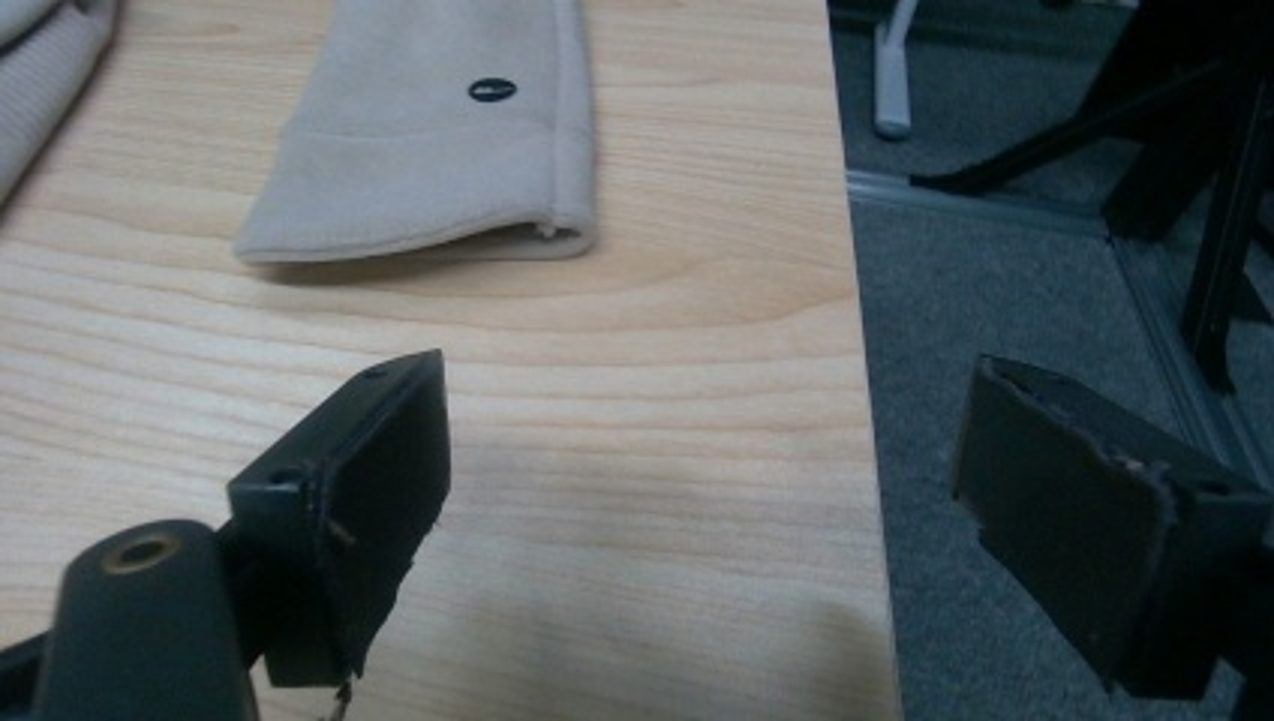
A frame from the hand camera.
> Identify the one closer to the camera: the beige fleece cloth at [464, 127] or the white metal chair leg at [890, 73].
The beige fleece cloth is nearer the lens.
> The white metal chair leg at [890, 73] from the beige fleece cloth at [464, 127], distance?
144.6 cm
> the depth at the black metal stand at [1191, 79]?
Roughly 95.1 cm from the viewpoint.
